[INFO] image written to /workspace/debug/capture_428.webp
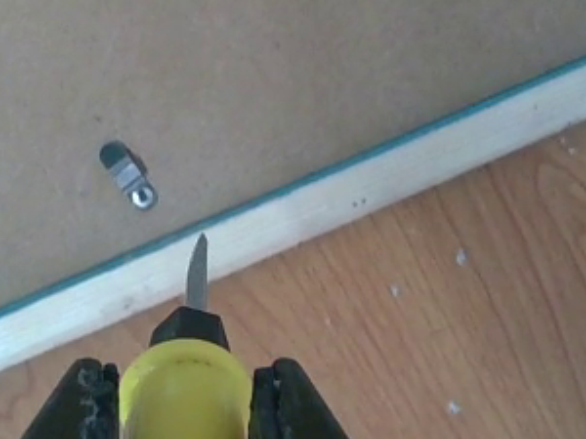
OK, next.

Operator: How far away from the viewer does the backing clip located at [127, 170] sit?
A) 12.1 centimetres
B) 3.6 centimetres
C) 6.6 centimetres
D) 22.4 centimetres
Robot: D) 22.4 centimetres
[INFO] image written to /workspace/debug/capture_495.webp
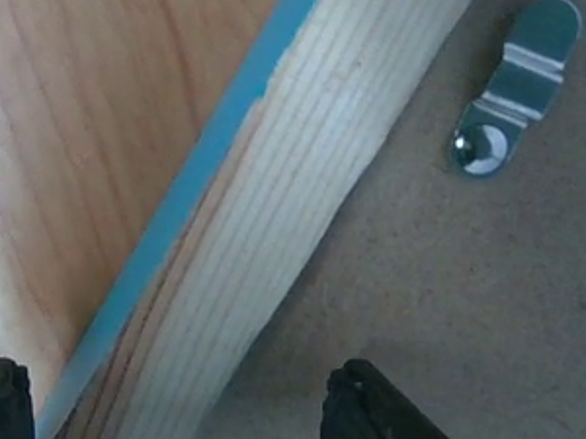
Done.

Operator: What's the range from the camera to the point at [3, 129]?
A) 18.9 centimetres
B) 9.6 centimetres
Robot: B) 9.6 centimetres
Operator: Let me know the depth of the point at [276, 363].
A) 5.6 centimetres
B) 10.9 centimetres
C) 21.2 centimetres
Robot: B) 10.9 centimetres
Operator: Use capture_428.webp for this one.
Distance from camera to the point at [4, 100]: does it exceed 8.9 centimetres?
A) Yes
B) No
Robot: A) Yes
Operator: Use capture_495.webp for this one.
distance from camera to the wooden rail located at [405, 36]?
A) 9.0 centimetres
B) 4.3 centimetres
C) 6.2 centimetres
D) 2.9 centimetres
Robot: A) 9.0 centimetres
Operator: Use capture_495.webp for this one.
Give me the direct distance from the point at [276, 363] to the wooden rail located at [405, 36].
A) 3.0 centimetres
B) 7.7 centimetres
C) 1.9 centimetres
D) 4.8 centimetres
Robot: D) 4.8 centimetres
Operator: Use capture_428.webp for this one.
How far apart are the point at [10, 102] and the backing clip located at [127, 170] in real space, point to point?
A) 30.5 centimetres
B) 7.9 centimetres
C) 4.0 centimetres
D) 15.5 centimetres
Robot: C) 4.0 centimetres
